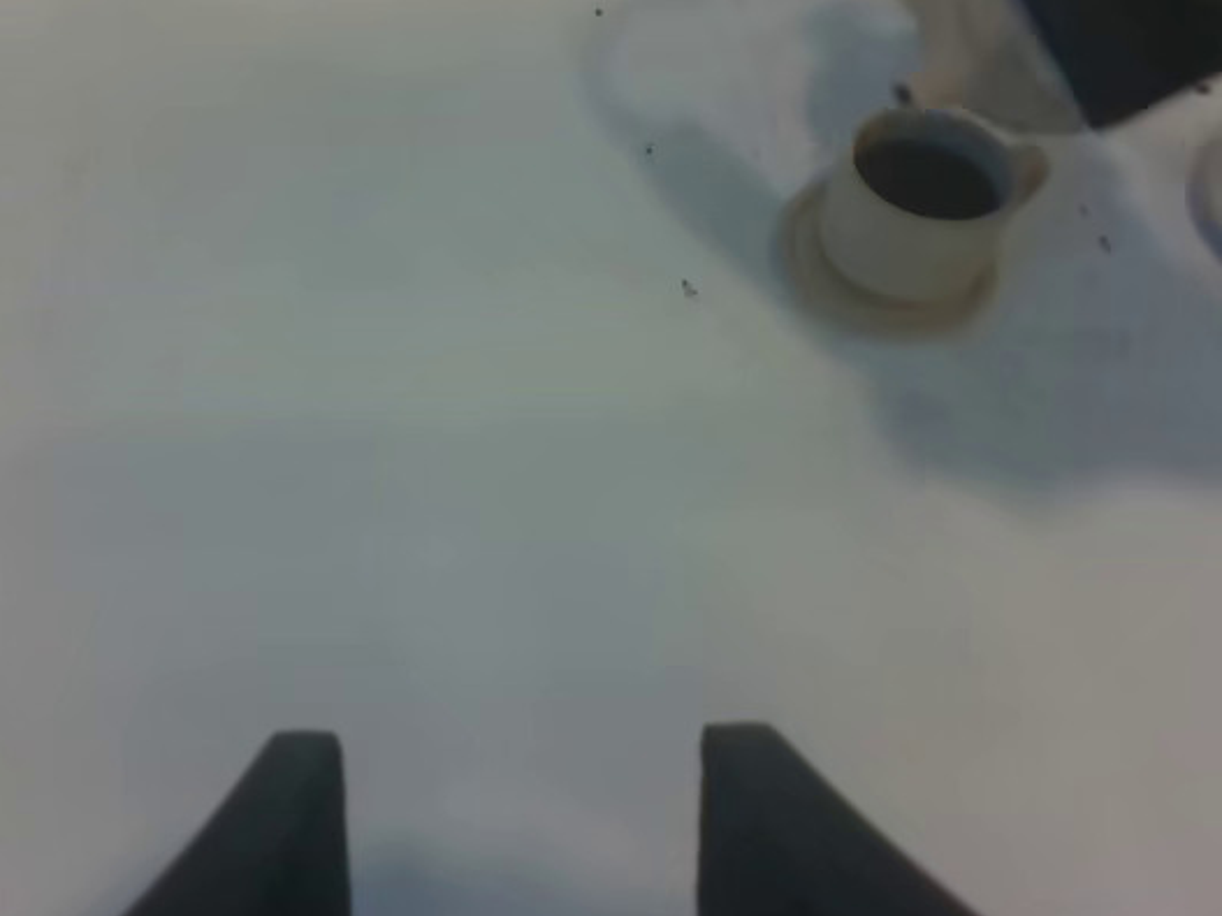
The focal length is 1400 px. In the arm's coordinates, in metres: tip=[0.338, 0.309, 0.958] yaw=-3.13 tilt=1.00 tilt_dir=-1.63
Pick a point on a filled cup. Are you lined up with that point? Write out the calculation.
Filled cup: at (921, 198)
Spot straight below the gripper: below the picture
Gap right in the picture ≈ 0.143 m
Gap up in the picture ≈ 0.236 m
Picture right, in the arm's axes = (cos(yaw), sin(yaw)) = (cos(-3.13), sin(-3.13)) = (-1.000, -0.012)
Picture up, in the arm's axes = (-sin(yaw), cos(yaw)) = (0.012, -1.000)
Move = gap right × picture right + gap up × picture up = 0.143 × (-1.000, -0.012) + 0.236 × (0.012, -1.000) = (-0.140, -0.238) m
Target = tip + move = (0.338, 0.309) + (-0.140, -0.238) = (0.198, 0.071) m
Distance to move = √((-0.140)² + (-0.238)²) = 0.276 m
Lined up (within 0.02 m)? 0.276 ≥ 0.02, so no
